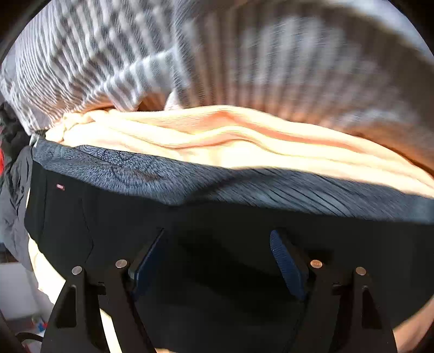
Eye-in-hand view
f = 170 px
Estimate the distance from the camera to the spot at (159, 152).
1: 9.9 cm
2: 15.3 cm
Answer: 2: 15.3 cm
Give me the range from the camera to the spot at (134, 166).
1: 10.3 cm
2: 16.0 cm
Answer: 2: 16.0 cm
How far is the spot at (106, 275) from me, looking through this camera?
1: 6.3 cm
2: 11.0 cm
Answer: 1: 6.3 cm
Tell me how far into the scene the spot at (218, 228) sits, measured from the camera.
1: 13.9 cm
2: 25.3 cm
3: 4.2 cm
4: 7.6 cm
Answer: 1: 13.9 cm
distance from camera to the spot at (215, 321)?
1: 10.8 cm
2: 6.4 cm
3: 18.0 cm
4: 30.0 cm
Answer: 1: 10.8 cm
